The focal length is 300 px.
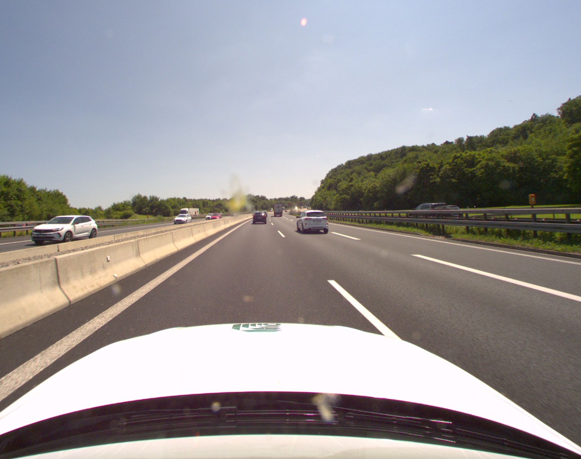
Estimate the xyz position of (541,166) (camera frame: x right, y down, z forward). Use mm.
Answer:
(59257, -15220, 79628)

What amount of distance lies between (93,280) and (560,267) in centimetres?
1140

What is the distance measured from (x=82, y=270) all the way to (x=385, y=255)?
8.90 metres

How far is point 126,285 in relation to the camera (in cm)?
624

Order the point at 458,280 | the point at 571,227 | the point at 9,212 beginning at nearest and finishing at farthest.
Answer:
the point at 458,280
the point at 571,227
the point at 9,212

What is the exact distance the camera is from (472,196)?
85260mm

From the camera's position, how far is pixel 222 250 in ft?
40.0

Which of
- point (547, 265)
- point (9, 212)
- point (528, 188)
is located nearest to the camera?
point (547, 265)

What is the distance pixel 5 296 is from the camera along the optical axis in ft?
11.8

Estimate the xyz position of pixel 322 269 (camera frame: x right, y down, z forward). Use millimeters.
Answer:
(776, 1020, 8150)

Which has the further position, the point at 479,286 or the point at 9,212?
the point at 9,212

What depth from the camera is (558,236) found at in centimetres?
1330

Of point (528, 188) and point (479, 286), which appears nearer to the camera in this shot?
point (479, 286)

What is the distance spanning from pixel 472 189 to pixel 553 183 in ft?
54.6

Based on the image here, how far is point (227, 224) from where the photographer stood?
1231 inches

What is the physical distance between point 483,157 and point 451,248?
85.6 m

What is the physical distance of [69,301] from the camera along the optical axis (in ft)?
15.3

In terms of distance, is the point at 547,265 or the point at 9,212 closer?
the point at 547,265

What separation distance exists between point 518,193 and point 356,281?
90.2m

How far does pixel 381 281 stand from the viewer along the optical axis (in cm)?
677

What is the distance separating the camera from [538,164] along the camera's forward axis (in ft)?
262

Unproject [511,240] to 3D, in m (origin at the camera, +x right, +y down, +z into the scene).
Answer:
(9.15, 0.41, 14.09)

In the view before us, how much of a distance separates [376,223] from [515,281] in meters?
22.8
